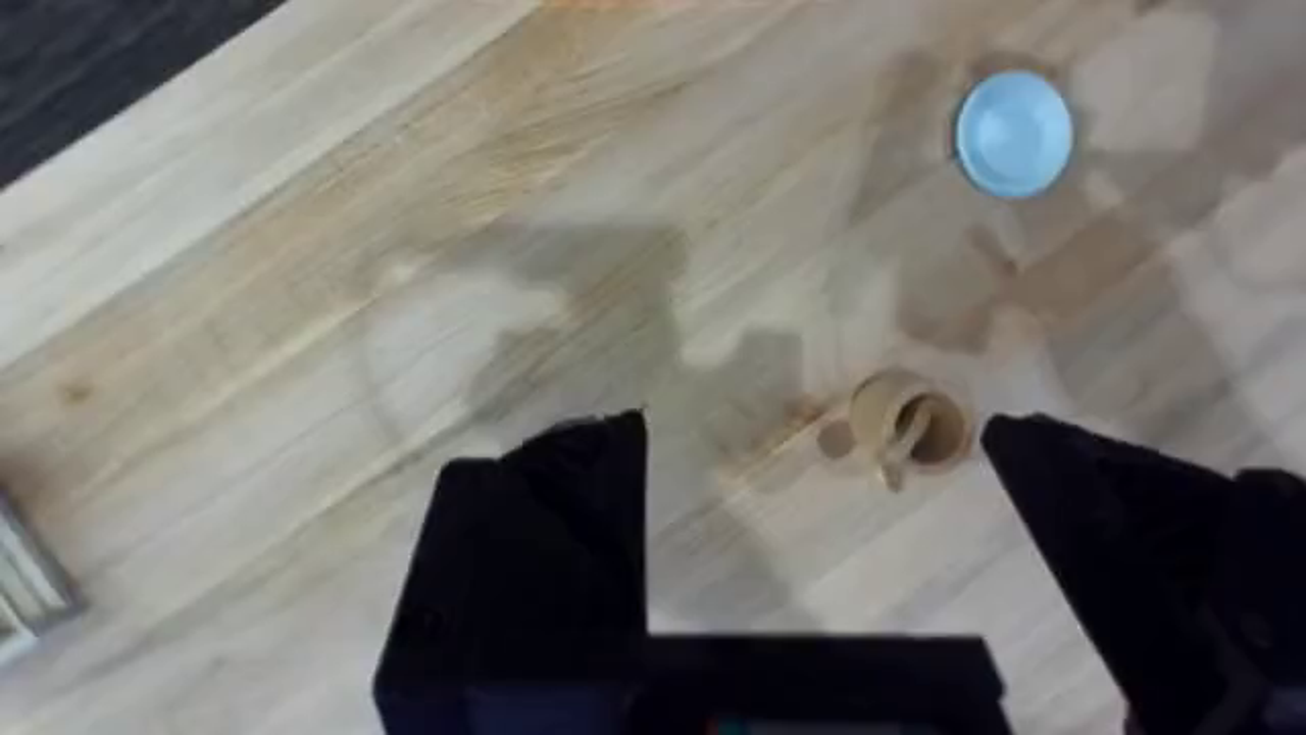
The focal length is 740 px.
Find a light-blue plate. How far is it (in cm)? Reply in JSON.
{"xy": [1013, 119], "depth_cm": 49.5}
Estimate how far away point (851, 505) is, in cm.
50.7
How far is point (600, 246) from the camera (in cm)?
48.2
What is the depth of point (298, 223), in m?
0.465
